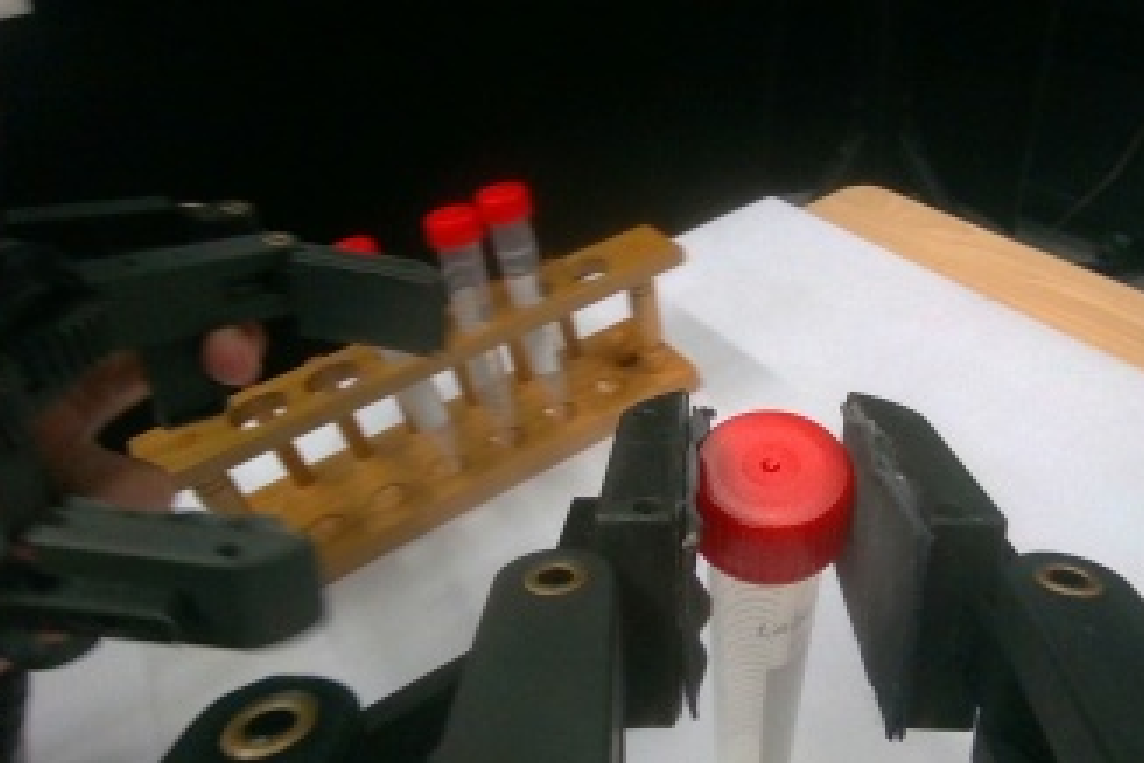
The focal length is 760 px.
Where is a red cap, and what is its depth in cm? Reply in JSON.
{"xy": [771, 460], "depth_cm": 8.0}
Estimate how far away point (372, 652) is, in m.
0.31
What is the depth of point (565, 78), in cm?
111.0
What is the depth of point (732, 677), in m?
0.11
